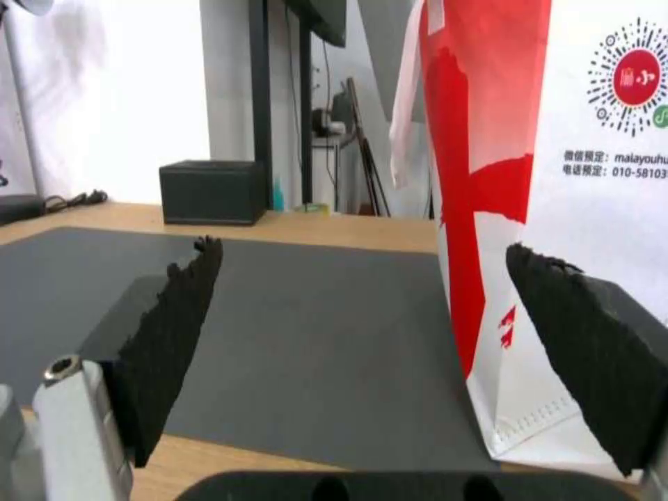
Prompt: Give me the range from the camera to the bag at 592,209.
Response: 19.8 centimeters

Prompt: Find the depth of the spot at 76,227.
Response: 71.6 centimeters

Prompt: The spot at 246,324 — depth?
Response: 41.5 centimeters

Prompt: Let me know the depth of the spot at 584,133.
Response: 19.1 centimeters

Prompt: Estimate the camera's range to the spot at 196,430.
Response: 28.2 centimeters

